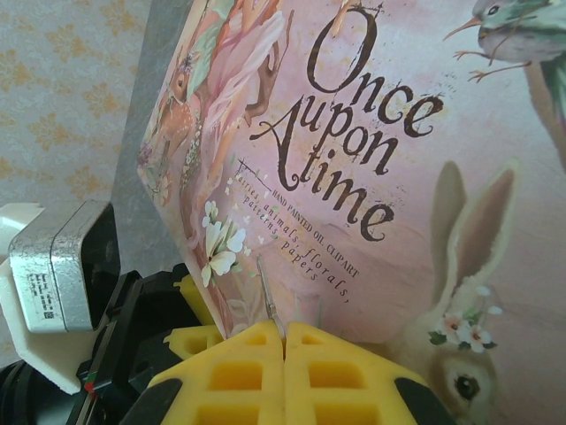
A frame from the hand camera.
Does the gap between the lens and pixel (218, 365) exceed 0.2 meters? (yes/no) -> No.
